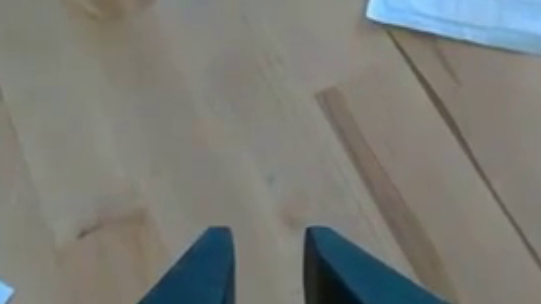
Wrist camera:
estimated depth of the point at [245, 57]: 0.296 m
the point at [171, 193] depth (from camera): 0.277 m
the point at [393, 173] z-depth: 0.274 m
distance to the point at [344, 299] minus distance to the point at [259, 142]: -0.197 m
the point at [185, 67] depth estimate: 0.297 m
